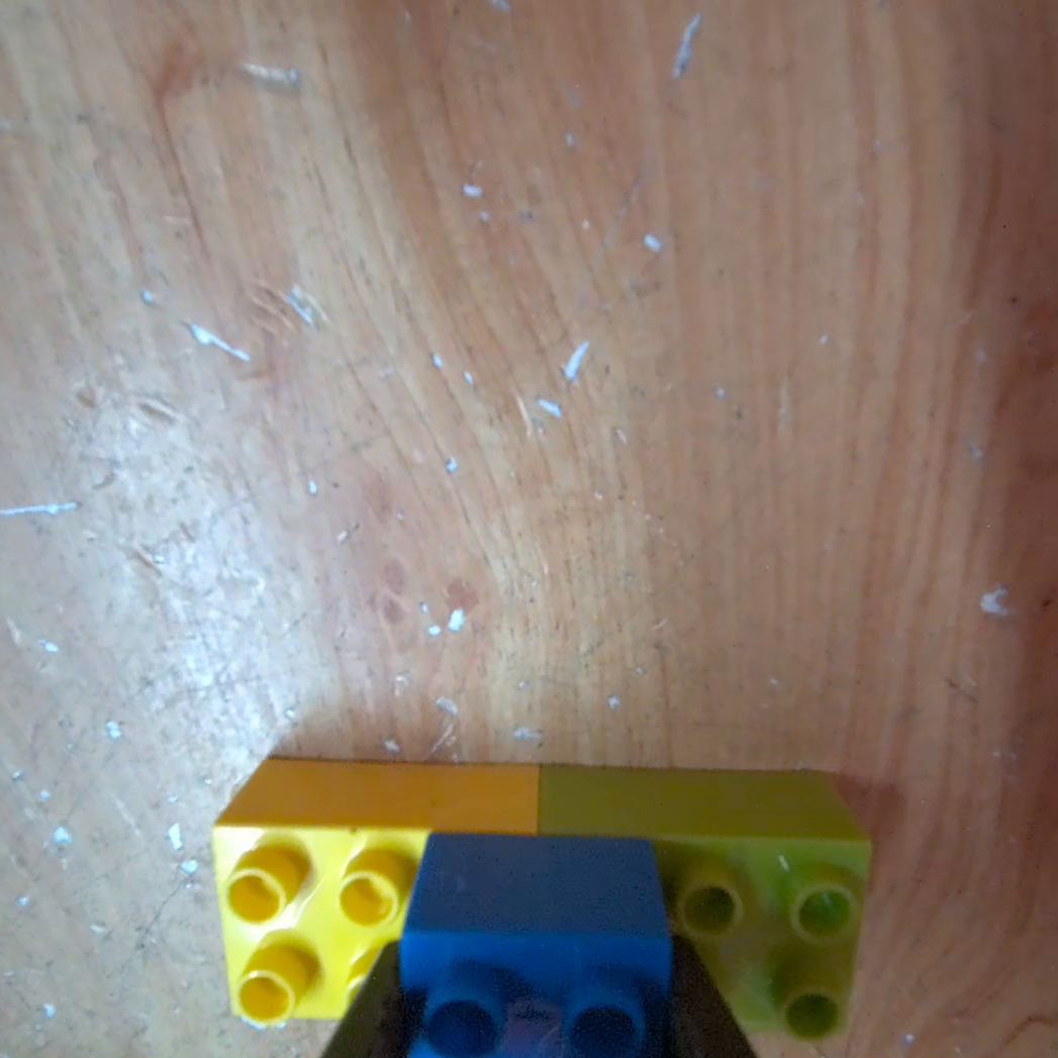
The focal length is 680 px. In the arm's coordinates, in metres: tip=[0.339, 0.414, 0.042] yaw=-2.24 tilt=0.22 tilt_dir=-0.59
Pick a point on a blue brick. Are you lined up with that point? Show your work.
Blue brick: at (533, 890)
Spot straight below the gripper: (547, 858)
Gap right in the image: about -0.001 m
Gap up in the image: about 0.019 m (measured parallel to the ground, though from here the point appears below the landing spot)
Image right, in the arm's axes = (cos(yaw), sin(yaw)) = (cos(-2.24), sin(-2.24)) = (-0.620, -0.784)
Image up, in the arm's axes = (-sin(yaw), cos(yaw)) = (0.784, -0.620)
Move = gap right * image right + gap up * image up = -0.001 * (-0.620, -0.784) + 0.019 * (0.784, -0.620) = (0.016, -0.011) m
Goal = tip + move = (0.339, 0.414) + (0.016, -0.011) = (0.355, 0.403) m
Distance to move = sqrt(0.016^2 + (-0.011)^2) = 0.019 m
Lined up (within 0.02 m)? 0.019 < 0.02, so yes
